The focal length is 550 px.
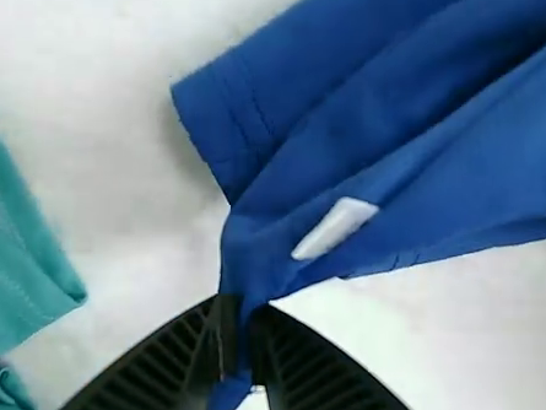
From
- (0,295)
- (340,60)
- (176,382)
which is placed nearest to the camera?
(176,382)

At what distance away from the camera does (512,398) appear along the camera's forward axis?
0.217m

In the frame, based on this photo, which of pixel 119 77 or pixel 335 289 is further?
pixel 335 289

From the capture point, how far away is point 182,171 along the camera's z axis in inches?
6.99

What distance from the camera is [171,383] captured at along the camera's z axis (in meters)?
0.099

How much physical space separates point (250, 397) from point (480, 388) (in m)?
0.090

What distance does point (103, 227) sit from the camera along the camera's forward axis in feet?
0.605

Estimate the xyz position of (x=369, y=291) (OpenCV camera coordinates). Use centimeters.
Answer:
(3.5, 3.1, 19.6)

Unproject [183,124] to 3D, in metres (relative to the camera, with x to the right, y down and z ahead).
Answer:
(-0.025, -0.022, 0.156)

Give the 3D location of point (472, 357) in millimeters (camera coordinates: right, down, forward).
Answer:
(76, 58, 209)

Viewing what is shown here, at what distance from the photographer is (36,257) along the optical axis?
18.0 centimetres

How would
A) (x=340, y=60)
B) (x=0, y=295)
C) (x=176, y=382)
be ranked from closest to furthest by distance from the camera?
(x=176, y=382), (x=340, y=60), (x=0, y=295)

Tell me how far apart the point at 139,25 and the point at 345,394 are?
11.8 cm

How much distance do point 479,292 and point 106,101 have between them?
0.142m

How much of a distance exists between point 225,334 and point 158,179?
72 mm

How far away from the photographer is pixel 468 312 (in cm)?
20.1

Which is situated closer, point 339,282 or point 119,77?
point 119,77

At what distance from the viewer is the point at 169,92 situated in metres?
0.168

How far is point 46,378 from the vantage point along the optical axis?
207 millimetres

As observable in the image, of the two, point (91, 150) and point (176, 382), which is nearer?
point (176, 382)

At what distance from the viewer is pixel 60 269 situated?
182 millimetres

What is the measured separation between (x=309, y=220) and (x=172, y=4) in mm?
75

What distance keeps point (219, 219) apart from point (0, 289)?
74 millimetres
